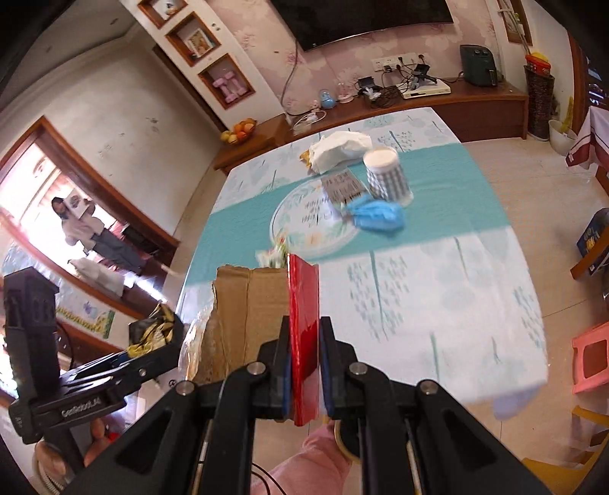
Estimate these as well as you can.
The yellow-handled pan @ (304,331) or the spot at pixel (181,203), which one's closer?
I don't see the yellow-handled pan anywhere in the frame.
Which one is deeper in the image, the spot at pixel (176,267) or the flat red packet @ (303,305)?
The spot at pixel (176,267) is further.
